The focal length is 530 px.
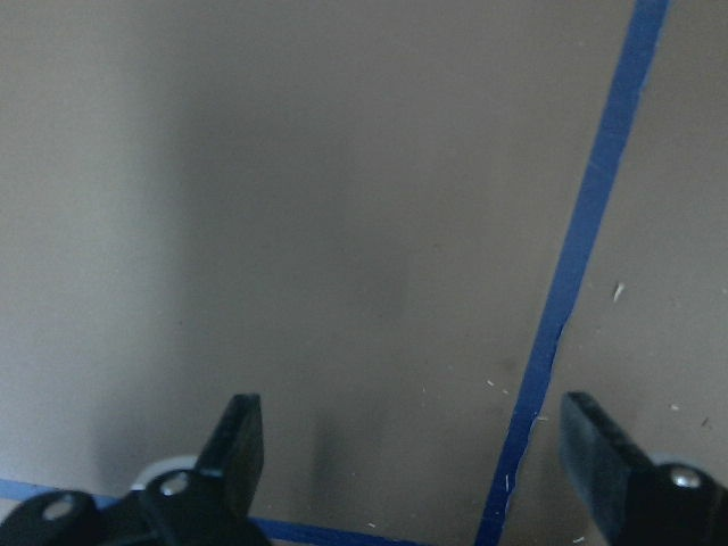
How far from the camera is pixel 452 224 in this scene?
0.176 m

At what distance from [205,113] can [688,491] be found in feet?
0.520

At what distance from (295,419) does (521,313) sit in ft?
0.305

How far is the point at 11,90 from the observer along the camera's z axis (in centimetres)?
16.7

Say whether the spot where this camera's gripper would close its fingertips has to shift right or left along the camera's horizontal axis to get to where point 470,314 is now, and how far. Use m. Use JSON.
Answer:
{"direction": "right", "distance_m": 0.022}

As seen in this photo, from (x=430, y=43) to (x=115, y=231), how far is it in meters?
0.120

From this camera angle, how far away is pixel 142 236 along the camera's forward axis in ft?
0.593

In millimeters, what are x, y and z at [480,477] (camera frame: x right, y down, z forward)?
(42, 80, 207)

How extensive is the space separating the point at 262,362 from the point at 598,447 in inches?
4.69

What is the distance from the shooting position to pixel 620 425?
198mm

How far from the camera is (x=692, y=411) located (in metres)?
0.195

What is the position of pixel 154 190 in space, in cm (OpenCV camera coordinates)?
(-7.2, -2.7, 17.6)

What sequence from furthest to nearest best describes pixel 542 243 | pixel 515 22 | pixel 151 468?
1. pixel 151 468
2. pixel 542 243
3. pixel 515 22

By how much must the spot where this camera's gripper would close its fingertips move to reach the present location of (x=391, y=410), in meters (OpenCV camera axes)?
(-0.004, 0.013, 0.040)

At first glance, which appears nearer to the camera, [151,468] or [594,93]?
[594,93]

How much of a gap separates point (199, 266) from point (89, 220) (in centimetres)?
4.0

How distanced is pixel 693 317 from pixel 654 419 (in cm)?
4.1

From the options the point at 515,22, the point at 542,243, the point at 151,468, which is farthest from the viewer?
the point at 151,468

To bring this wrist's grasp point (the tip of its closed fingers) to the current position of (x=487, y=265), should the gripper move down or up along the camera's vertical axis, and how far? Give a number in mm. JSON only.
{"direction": "up", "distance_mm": 41}

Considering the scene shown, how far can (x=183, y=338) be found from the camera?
7.60 inches

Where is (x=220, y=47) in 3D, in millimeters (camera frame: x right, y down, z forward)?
(-46, -68, 161)

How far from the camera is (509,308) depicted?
184 millimetres

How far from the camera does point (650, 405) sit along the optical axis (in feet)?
0.639

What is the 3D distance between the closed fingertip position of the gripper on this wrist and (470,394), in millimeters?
44

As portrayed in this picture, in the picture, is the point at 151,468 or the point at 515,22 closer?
the point at 515,22

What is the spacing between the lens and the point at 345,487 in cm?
21.1
